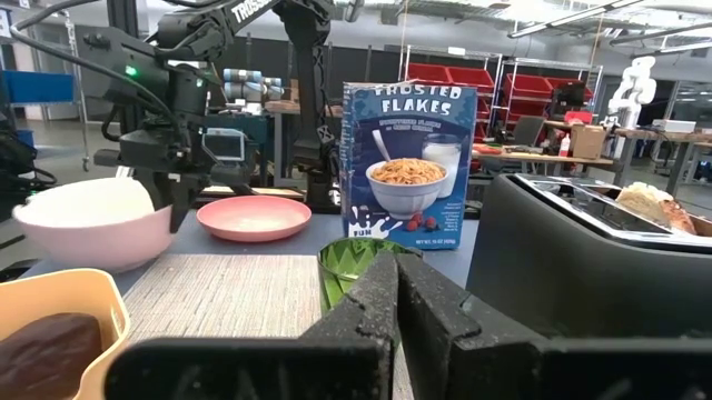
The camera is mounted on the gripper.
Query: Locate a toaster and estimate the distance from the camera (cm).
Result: 579,261, 20.7cm
